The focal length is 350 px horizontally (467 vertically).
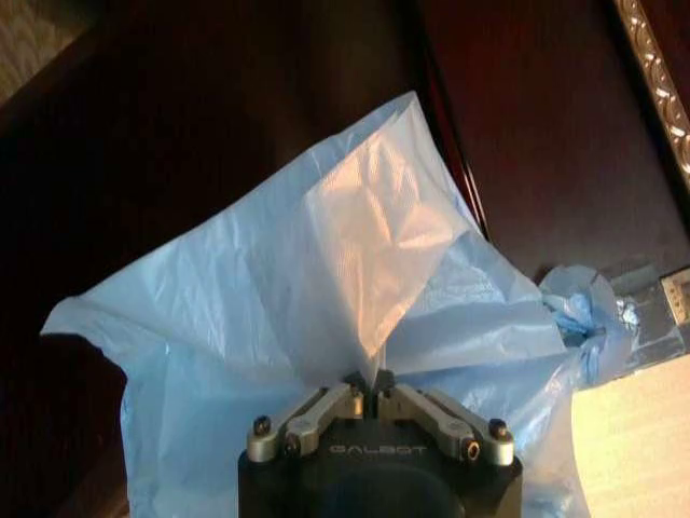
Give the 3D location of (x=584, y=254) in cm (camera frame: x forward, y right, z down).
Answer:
(26.2, 17.7, -0.6)

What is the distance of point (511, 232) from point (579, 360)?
0.08 m

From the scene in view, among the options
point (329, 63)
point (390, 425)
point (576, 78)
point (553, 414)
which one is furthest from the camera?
point (329, 63)

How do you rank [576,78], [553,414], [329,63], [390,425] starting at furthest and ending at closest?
1. [329,63]
2. [576,78]
3. [553,414]
4. [390,425]

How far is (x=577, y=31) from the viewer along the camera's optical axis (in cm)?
27.6

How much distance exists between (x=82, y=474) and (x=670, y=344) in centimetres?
55.4

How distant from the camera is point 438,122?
0.30 meters

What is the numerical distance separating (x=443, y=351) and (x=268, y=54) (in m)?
0.27

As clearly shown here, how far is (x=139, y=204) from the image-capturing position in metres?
0.38

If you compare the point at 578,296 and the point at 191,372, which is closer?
the point at 578,296

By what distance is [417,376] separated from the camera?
0.800 ft

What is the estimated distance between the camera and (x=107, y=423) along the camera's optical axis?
1.229 ft

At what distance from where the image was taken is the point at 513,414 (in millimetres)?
235

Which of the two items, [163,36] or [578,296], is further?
[163,36]

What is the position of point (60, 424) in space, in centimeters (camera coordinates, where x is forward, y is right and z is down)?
(38.9, -32.3, 13.4)

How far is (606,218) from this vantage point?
260mm

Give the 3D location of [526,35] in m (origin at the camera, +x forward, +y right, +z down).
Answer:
(0.285, 0.145, -0.141)

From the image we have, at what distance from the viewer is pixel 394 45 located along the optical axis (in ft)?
1.04

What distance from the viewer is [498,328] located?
0.24 meters

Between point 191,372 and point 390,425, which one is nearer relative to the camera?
point 390,425

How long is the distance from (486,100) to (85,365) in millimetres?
454

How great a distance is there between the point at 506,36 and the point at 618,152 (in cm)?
11.1

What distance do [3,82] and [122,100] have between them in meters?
0.41
